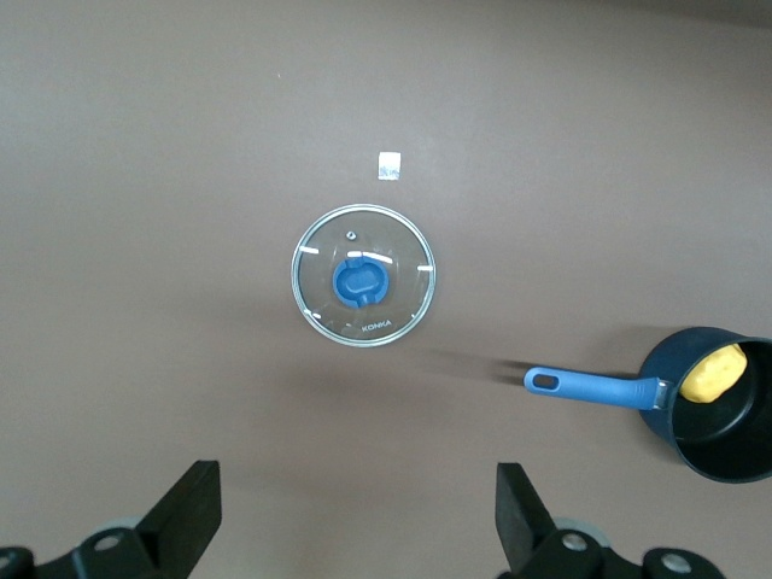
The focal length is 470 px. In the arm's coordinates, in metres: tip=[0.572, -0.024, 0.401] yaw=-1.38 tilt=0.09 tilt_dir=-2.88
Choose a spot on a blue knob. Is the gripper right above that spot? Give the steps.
Blue knob: pixel (360, 278)
Spot straight below the gripper: (378, 292)
Gap right in the image ~ -0.020 m
Gap up in the image ~ 0.015 m
Image right, in the arm's axes = (cos(yaw), sin(yaw)) = (cos(-1.38), sin(-1.38)) = (0.190, -0.982)
Image up, in the arm's axes = (-sin(yaw), cos(yaw)) = (0.982, 0.190)
Move = gap right * image right + gap up * image up = -0.020 * (0.190, -0.982) + 0.015 * (0.982, 0.190) = (0.011, 0.022) m
New position = tip + move = (0.572, -0.024) + (0.011, 0.022) = (0.583, -0.002) m
Distance to move = sqrt(0.011**2 + 0.022**2) = 0.025 m
Lined up (within 0.02 m)? 0.025 >= 0.02, so no
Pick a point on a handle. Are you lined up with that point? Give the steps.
Handle: pixel (644, 392)
Spot straight below the gripper: (378, 292)
Gap right in the image ~ 0.287 m
Gap up in the image ~ -0.108 m
Image right, in the arm's axes = (cos(yaw), sin(yaw)) = (cos(-1.38), sin(-1.38)) = (0.190, -0.982)
Image up, in the arm's axes = (-sin(yaw), cos(yaw)) = (0.982, 0.190)
Move = gap right * image right + gap up * image up = 0.287 * (0.190, -0.982) + (-0.108) * (0.982, 0.190) = (-0.052, -0.302) m
New position = tip + move = (0.572, -0.024) + (-0.052, -0.302) = (0.520, -0.326) m
Distance to move = sqrt((-0.052)**2 + (-0.302)**2) = 0.306 m
Lined up (within 0.02 m)? 0.306 >= 0.02, so no
